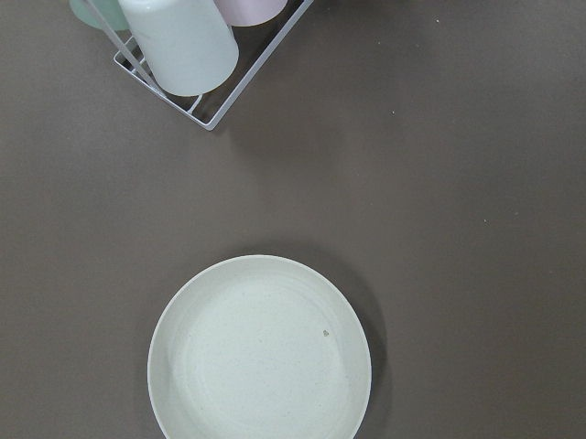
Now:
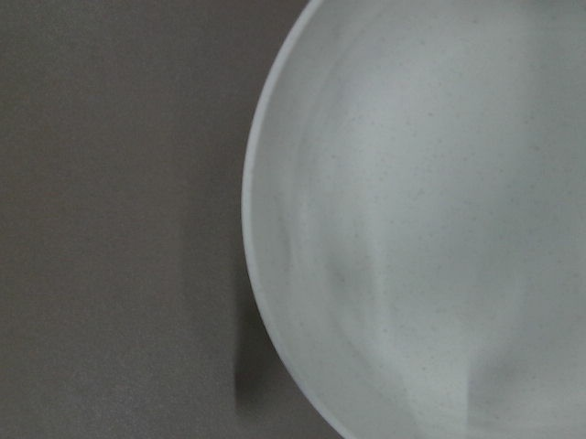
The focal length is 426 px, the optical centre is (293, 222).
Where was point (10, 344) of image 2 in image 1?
[52, 420]
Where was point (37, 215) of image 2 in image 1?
[67, 365]
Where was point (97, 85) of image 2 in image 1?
[93, 312]
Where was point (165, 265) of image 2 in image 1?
[115, 385]
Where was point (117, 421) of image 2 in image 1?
out of view
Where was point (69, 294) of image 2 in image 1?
[77, 398]
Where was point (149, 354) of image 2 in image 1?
[107, 423]
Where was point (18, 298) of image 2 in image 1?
[57, 400]
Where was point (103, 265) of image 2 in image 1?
[91, 386]
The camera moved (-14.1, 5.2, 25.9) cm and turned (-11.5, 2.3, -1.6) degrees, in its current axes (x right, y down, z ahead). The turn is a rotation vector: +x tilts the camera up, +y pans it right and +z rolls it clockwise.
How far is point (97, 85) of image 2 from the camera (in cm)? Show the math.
Same point in image 1: (93, 312)
Lens distortion: small
Corrected for the turn = (93, 312) rotated by (11.5, -2.3, 1.6) degrees = (75, 220)
Shift in y = 220 - 85 = 135 px
Pixels from centre = 220 - 222 = -2 px
Depth = (focal length · move down - pixels from centre · move ahead) / shift = (426 · 5.2 - (-2) · 25.9) / 135 = (2215.2 - (-51.8)) / 135 = 2267 / 135 = 16.8 cm
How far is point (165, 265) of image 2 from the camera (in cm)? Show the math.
Same point in image 1: (115, 385)
Lens distortion: small
Corrected for the turn = (115, 385) rotated by (11.5, -2.3, 1.6) degrees = (101, 290)
Shift in x = 101 - 165 = -64 px
Pixels from centre = 101 - 293 = -192 px
Depth = (focal length · move right - pixels from centre · move ahead) / shift = (426 · (-14.1) - (-192) · 25.9) / (-64) = (-6006.6 - (-4972.8)) / (-64) = -1033.8 / (-64) = 16.2 cm
